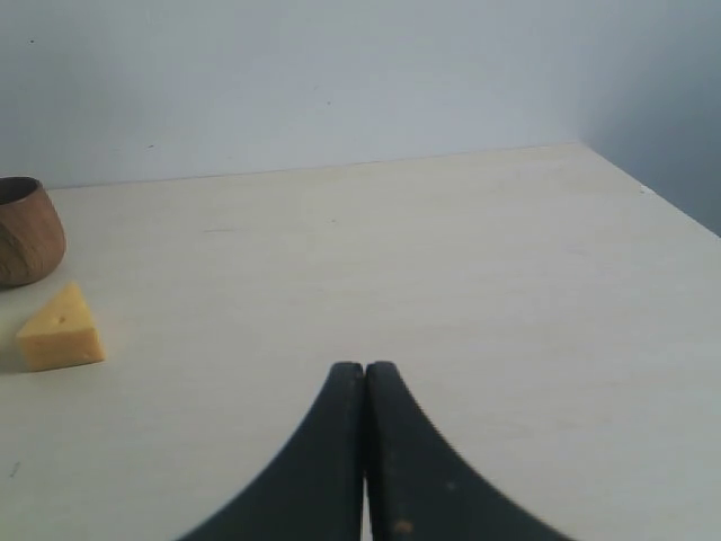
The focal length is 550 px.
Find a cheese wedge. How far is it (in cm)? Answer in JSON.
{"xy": [59, 338], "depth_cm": 37.9}
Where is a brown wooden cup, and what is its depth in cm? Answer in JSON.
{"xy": [30, 228], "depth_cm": 45.9}
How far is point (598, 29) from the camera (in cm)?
66.3
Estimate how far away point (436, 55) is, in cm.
64.9
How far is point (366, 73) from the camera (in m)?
0.648
